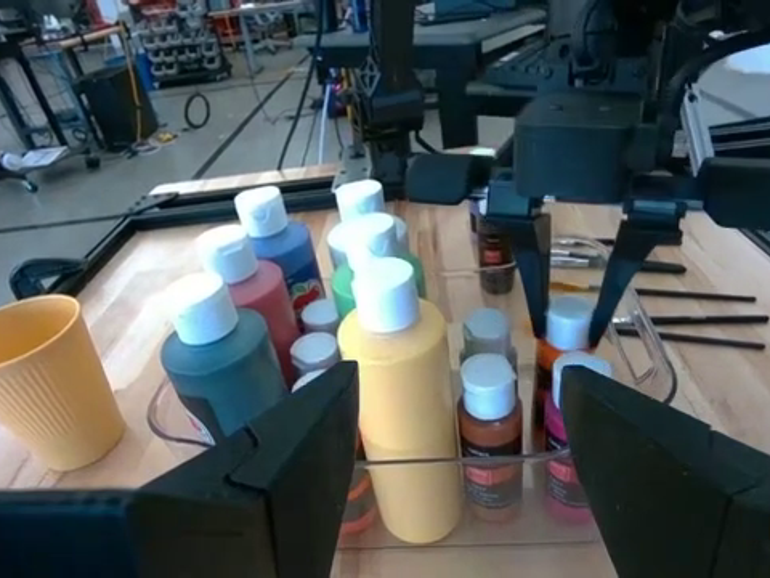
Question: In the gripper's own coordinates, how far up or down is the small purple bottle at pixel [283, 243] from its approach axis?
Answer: down 2.3 cm

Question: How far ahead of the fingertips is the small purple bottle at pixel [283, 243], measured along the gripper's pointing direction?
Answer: approx. 21.0 cm

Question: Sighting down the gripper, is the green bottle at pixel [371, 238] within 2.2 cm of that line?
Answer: no

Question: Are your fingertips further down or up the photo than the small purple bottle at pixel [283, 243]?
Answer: down

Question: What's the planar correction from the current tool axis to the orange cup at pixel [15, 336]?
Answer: left 28.5 cm / down 9.3 cm

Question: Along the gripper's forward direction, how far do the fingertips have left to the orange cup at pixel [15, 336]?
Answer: approx. 22.5 cm

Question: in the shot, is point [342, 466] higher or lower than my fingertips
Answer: lower

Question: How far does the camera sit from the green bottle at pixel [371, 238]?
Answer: approx. 25.4 cm

